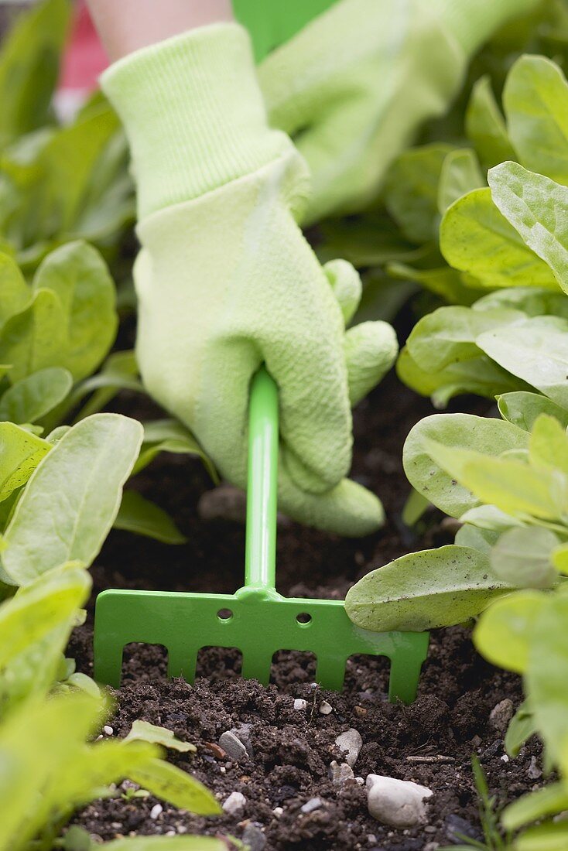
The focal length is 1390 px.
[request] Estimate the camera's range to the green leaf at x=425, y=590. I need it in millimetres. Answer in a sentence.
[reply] Along the camera's viewing axis, the green leaf at x=425, y=590 is 429 millimetres out.
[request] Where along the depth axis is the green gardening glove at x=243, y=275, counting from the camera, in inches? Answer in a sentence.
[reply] Seen from the camera, the green gardening glove at x=243, y=275 lies at a depth of 20.2 inches.
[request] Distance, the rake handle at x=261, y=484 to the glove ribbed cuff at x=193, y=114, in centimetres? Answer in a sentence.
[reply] distance from the rake handle at x=261, y=484 to the glove ribbed cuff at x=193, y=114 is roughly 15.2 centimetres
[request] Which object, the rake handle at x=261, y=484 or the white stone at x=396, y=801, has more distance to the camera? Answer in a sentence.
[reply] Of the pair the rake handle at x=261, y=484 and the white stone at x=396, y=801, the one farther out is the rake handle.
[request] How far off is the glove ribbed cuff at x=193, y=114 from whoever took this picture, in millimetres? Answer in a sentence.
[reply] In this image, the depth of the glove ribbed cuff at x=193, y=114 is roughly 536 millimetres.
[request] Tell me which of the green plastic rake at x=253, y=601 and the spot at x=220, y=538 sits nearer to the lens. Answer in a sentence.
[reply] Of the green plastic rake at x=253, y=601 and the spot at x=220, y=538, the lower depth value goes to the green plastic rake at x=253, y=601.
